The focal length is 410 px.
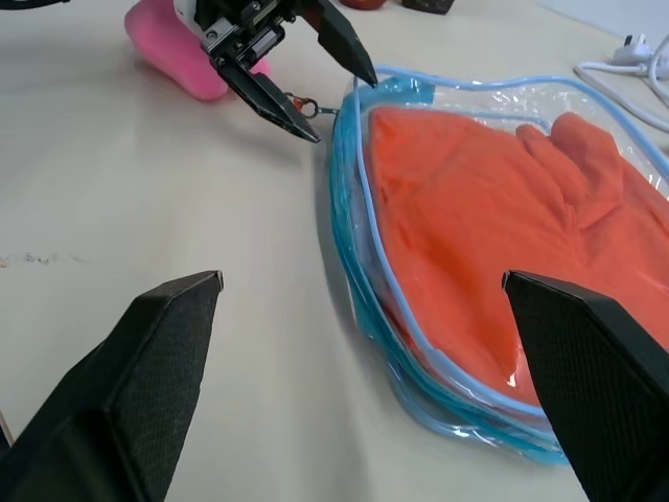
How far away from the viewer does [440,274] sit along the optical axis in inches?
8.32

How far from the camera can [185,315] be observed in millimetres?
80

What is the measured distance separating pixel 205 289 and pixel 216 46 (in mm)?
211

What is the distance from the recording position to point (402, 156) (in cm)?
26.5

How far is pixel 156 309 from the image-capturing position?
0.072m

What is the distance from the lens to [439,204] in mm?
240

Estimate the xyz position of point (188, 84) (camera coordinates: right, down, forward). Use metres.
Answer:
(-0.103, -0.122, 0.300)

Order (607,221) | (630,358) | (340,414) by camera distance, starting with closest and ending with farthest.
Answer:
1. (630,358)
2. (340,414)
3. (607,221)

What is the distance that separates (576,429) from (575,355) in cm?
1.3

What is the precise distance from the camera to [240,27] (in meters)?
0.250

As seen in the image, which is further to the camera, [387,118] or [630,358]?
[387,118]

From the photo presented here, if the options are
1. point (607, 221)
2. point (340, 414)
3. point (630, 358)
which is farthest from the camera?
point (607, 221)

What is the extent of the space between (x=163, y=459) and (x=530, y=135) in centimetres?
32.0

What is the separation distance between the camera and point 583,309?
0.239ft

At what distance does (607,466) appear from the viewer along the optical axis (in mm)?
65

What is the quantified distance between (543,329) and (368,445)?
0.115 m

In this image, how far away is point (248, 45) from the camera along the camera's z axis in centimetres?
25.9

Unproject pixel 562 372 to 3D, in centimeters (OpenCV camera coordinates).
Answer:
(4.4, 2.3, 7.6)

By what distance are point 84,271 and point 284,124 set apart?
5.73 inches

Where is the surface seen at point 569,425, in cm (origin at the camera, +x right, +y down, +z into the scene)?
(4.4, 3.2, 7.4)

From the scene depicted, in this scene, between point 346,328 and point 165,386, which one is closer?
point 165,386

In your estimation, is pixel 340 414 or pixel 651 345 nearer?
pixel 651 345
